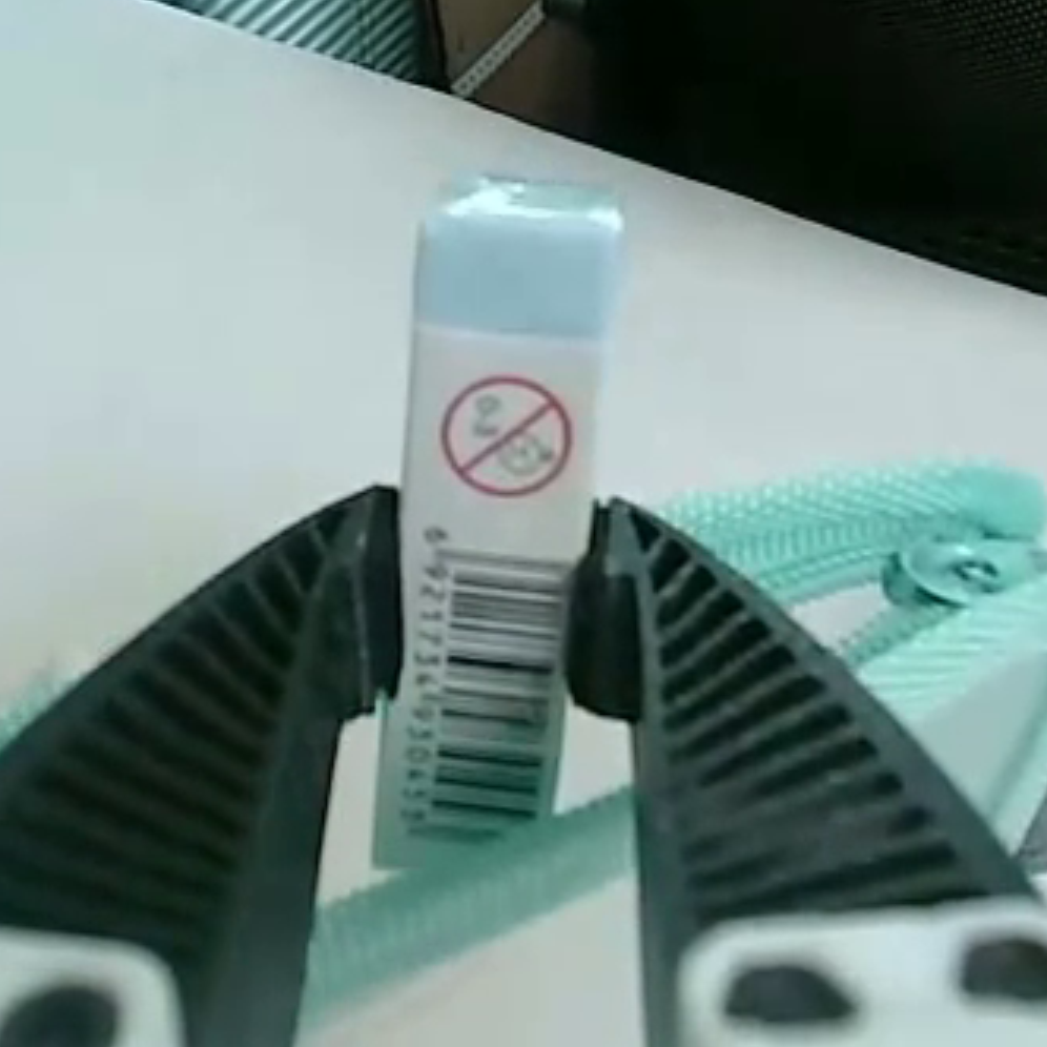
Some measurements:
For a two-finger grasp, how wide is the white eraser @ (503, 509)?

1.7 centimeters

